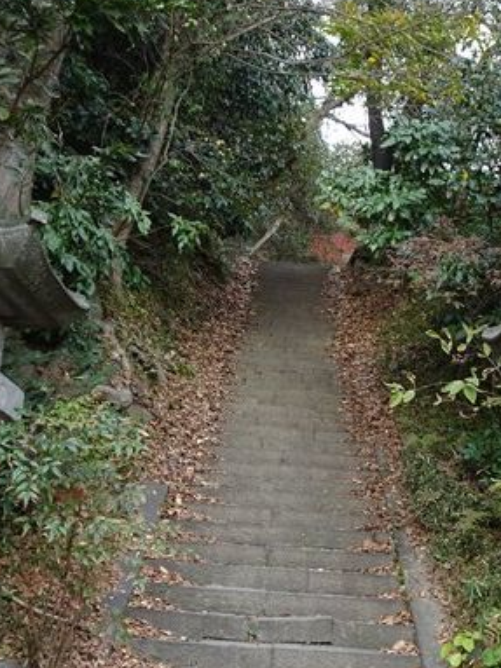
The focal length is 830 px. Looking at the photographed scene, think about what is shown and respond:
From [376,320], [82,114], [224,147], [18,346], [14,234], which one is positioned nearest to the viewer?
[14,234]

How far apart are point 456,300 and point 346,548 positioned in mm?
2827

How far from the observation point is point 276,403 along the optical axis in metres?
10.1

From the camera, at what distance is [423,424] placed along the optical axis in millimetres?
8356

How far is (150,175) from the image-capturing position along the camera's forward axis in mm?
8783

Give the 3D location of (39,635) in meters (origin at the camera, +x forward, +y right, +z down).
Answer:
(4.53, -1.13, 1.63)

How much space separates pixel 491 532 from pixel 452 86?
421 cm

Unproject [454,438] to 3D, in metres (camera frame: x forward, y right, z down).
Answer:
(7.67, 1.93, 0.99)

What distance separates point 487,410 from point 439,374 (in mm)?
1538

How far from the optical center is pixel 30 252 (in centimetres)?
431

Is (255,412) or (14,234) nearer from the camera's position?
(14,234)

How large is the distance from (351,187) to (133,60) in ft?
9.39

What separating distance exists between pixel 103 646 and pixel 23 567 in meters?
0.69

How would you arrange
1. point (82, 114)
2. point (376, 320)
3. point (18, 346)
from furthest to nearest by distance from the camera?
point (376, 320) > point (82, 114) > point (18, 346)

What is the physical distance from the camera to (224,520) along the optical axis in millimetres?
7138

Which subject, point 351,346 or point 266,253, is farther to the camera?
point 266,253

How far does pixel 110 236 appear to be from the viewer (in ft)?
22.1

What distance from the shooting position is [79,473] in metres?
4.33

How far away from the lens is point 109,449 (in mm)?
4335

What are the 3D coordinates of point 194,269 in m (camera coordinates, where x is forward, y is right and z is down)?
(13.02, -0.85, -0.99)

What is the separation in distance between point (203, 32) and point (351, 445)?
448 cm

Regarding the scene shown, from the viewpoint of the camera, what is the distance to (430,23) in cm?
766

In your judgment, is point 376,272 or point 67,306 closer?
point 67,306
